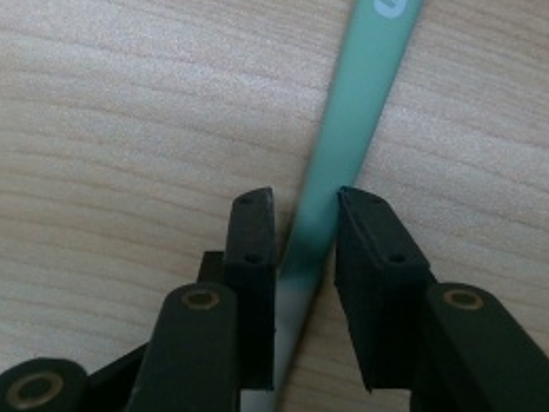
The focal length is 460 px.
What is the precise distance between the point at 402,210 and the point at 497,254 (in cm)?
2.6

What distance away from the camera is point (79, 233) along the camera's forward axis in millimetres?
115

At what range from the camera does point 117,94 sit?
0.363ft

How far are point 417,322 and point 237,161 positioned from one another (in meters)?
0.058

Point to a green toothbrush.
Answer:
(360, 70)

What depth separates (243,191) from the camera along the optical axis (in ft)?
0.372

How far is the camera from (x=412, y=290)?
0.236 feet

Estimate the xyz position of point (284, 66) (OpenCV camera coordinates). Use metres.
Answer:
(0.002, -0.034, 0.110)

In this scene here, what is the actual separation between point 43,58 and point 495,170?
0.113m

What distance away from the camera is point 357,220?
0.083 m

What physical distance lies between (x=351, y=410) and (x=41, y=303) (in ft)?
0.276

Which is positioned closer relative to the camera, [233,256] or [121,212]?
[233,256]

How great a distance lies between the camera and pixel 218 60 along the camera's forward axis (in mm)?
110

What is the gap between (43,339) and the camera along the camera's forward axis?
117 millimetres

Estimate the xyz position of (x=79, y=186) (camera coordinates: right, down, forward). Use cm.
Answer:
(-4.9, -0.5, 11.3)

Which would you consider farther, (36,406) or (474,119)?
(474,119)

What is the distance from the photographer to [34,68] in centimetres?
11.0
